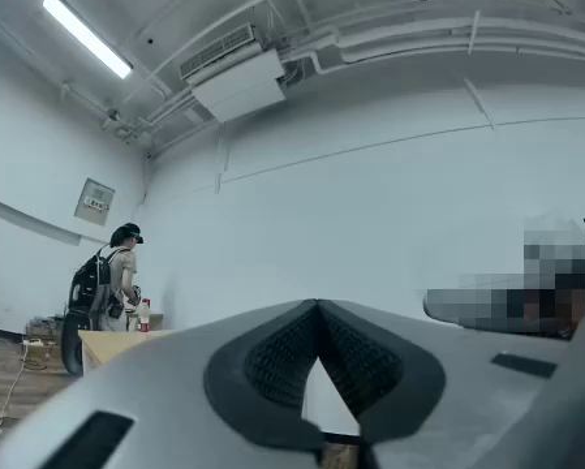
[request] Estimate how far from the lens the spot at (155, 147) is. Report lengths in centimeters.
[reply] Looks like 280.8cm.
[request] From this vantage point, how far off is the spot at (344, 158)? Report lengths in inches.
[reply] It's about 59.8in away.
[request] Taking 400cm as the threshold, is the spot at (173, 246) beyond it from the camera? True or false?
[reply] false
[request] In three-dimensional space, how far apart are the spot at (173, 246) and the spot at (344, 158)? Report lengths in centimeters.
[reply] Around 208.9cm.
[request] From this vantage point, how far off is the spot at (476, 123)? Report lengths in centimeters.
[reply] Depth: 105.5cm.
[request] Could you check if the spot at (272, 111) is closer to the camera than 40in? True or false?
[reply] false
